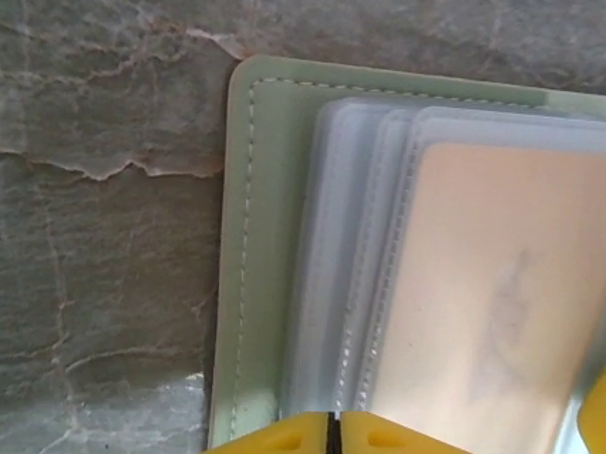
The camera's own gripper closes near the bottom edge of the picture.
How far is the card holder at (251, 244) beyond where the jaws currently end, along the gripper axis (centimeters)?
About 1.7 cm.
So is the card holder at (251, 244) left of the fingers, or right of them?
Left.
